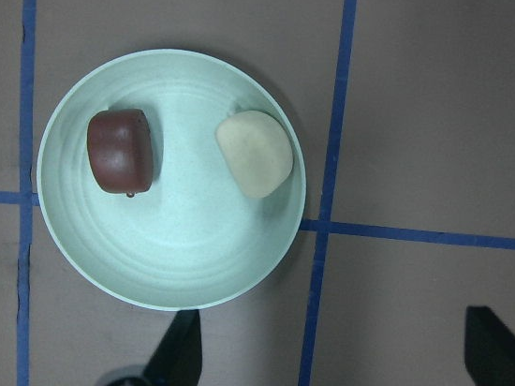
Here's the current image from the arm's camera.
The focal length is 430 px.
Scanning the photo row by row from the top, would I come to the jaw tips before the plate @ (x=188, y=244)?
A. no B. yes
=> A
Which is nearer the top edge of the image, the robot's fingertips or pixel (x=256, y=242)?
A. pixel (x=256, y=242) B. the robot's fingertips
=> A
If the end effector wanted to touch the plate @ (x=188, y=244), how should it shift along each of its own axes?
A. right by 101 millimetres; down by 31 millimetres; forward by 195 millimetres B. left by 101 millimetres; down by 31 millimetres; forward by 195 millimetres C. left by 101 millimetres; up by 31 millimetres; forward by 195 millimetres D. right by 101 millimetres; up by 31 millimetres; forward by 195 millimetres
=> B
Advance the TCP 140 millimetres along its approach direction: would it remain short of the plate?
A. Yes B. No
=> A
